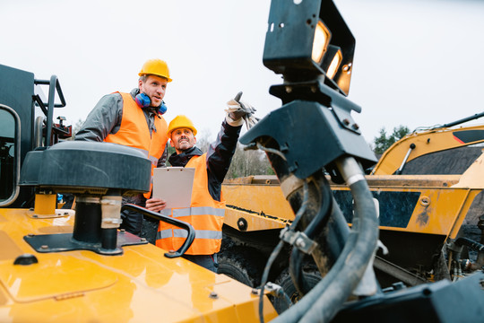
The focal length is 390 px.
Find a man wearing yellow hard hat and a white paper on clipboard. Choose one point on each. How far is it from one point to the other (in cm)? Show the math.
Man wearing yellow hard hat: pixel (202, 186), depth: about 299.9 cm
White paper on clipboard: pixel (174, 186), depth: about 284.3 cm
Offset in the image plane: about 18.5 cm
Depth offset = 299.9 - 284.3 = 15.6 cm
Total distance = sqrt(offset in the image plane^2 + depth offset^2) = sqrt(18.5^2 + 15.6^2) = 24.2 cm
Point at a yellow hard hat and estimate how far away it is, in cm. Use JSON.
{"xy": [155, 68], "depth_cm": 303.6}
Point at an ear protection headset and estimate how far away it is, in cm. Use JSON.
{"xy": [147, 102], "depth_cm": 294.1}
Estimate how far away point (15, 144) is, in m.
2.38
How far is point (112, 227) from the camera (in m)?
1.62
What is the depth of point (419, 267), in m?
3.30
